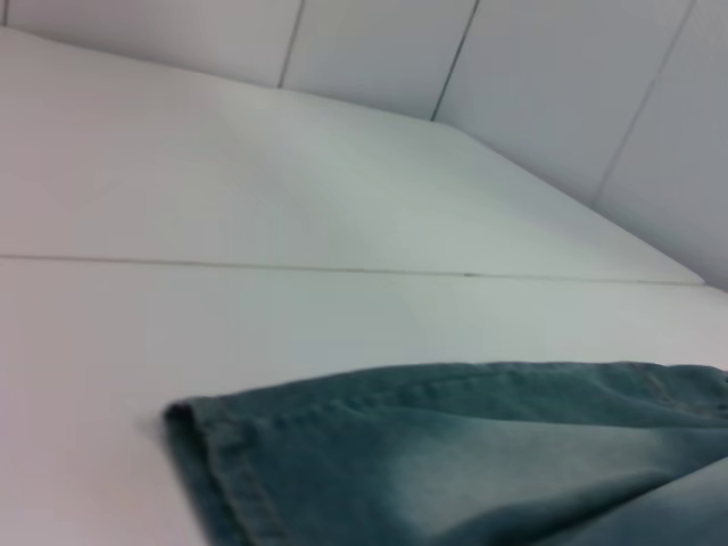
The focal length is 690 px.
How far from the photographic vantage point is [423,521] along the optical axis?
0.327 m

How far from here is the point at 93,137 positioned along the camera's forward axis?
64.5 cm

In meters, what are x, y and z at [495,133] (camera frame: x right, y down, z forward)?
(0.264, -0.273, 1.322)

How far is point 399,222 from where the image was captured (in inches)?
28.62

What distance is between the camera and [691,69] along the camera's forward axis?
3.428 ft

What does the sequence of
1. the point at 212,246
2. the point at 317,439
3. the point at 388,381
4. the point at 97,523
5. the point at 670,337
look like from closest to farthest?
the point at 97,523 → the point at 317,439 → the point at 388,381 → the point at 212,246 → the point at 670,337

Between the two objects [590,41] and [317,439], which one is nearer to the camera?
[317,439]

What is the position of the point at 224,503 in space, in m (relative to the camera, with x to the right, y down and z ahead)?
(-0.056, 0.097, 0.299)

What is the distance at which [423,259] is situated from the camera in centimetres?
65.3

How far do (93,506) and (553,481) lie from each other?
8.65 inches

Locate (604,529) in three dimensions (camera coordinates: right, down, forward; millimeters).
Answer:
(119, 121, 336)

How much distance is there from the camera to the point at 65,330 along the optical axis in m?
0.370

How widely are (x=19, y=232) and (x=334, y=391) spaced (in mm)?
228

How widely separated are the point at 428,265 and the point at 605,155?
640mm

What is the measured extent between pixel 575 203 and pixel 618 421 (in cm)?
71.2

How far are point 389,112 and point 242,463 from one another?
105.7 centimetres

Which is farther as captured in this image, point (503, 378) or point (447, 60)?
point (447, 60)

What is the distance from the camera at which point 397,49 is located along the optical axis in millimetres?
1250

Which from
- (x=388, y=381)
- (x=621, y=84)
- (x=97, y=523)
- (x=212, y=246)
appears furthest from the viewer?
(x=621, y=84)

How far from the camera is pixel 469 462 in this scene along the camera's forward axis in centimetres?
37.3

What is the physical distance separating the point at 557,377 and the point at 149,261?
29.6 cm

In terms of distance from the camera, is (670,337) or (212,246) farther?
(670,337)

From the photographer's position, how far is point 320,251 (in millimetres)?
585
